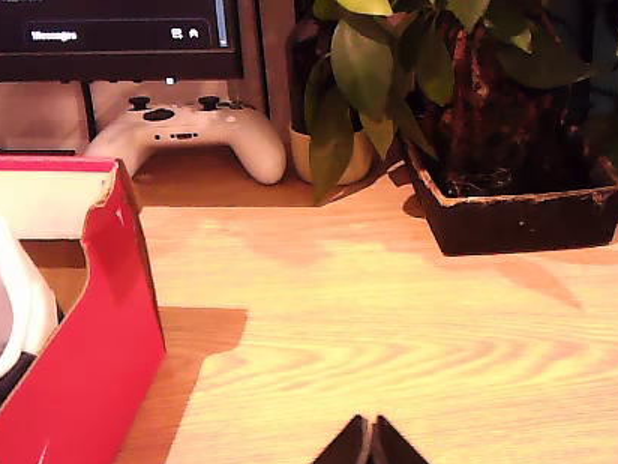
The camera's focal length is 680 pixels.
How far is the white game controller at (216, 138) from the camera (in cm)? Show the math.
Actual size ≈ 14.5 cm
Endpoints: (101, 131), (282, 143)
Size in the image = √((282 - 101)² + (143 - 131)²) = 181 px
Depth = focal length · actual size / size in the image = 680 · 14.5 / 181 = 54.5 cm
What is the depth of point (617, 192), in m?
0.439
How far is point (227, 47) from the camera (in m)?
0.415
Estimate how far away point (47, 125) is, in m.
0.604
